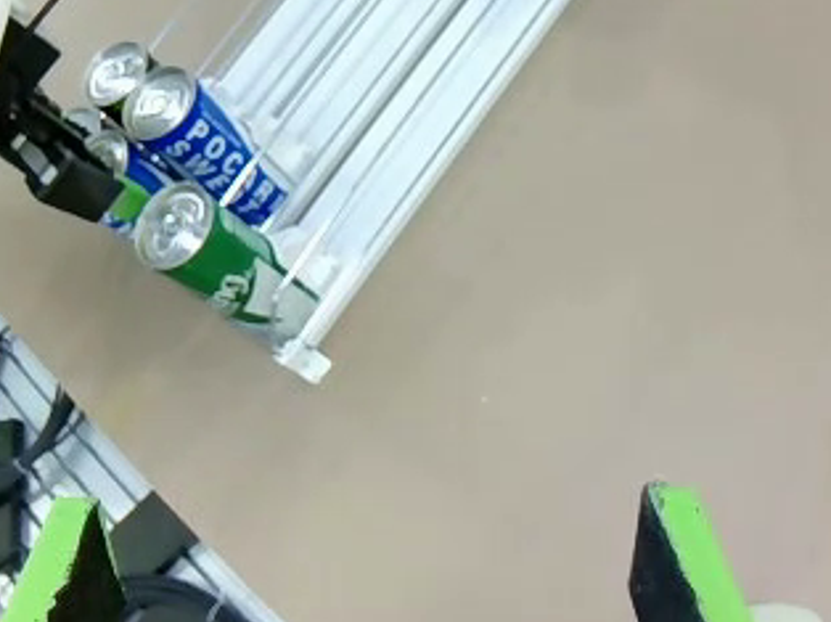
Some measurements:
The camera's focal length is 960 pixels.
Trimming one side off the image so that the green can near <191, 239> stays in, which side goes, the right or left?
Right.
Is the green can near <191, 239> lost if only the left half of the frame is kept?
No.
